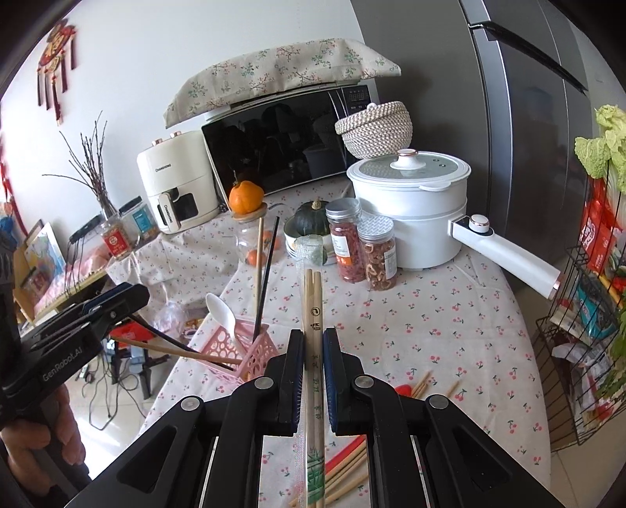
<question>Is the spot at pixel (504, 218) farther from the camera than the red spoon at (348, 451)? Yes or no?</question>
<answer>Yes.</answer>
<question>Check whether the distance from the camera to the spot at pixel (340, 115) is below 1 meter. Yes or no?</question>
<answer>Yes.</answer>
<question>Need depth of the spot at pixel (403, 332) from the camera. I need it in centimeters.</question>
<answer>About 33.5 centimeters.</answer>
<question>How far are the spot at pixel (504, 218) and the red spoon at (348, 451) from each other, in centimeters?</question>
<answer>I'd say 57.7 centimeters.</answer>
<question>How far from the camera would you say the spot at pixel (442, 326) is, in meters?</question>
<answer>0.322 meters from the camera.</answer>
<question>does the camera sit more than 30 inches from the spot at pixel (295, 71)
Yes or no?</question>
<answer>No.</answer>
